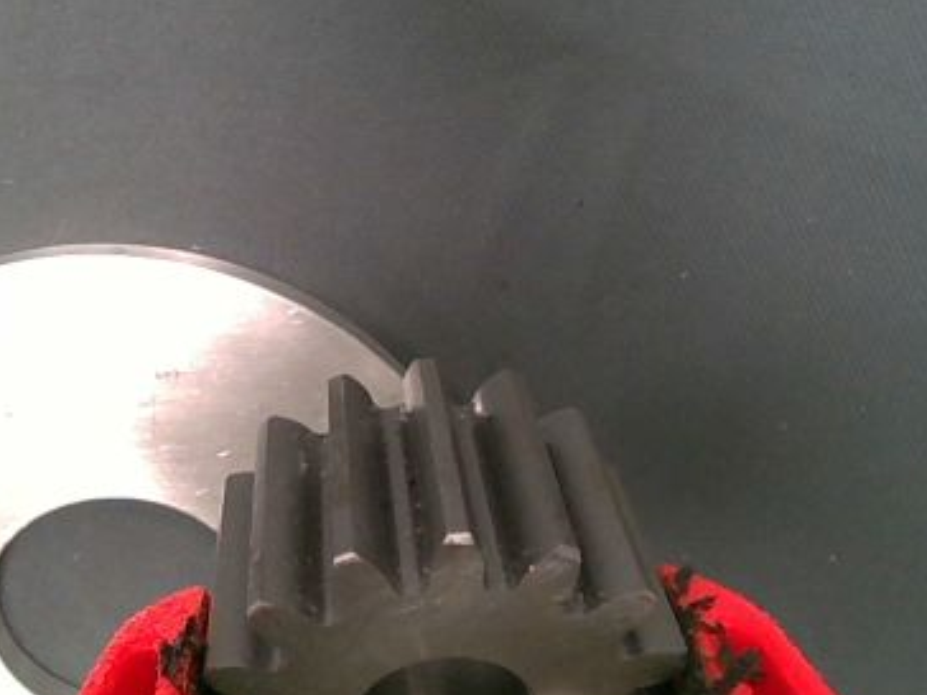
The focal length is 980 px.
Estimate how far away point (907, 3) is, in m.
0.16
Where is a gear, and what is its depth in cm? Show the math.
Location: (444, 642)
Edge pixels: (215, 604), (665, 604)
Apparent size = 665 − 215 = 450 px
True size ≈ 3.8 cm
Depth = focal length × true size ÷ apparent size = 980 × 3.8 ÷ 450 = 8.3 cm
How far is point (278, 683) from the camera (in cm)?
8.1
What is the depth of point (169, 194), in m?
0.16
